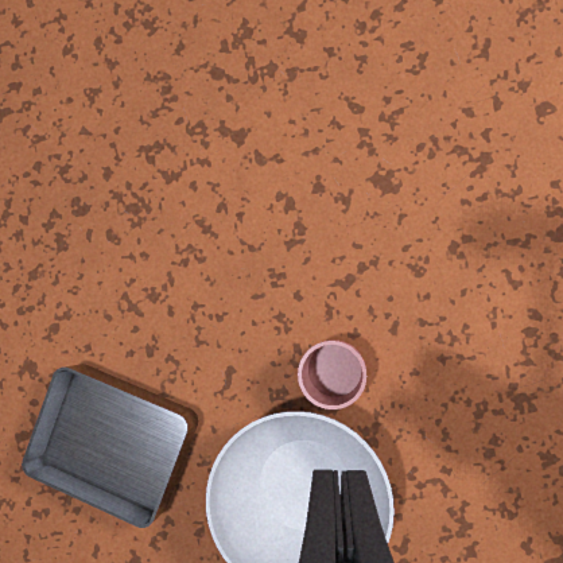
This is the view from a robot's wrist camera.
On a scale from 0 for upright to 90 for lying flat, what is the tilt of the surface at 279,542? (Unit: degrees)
42

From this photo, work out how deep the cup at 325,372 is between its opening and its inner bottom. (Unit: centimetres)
3.3

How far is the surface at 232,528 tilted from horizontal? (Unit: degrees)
63

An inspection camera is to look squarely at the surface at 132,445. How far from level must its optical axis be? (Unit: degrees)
90

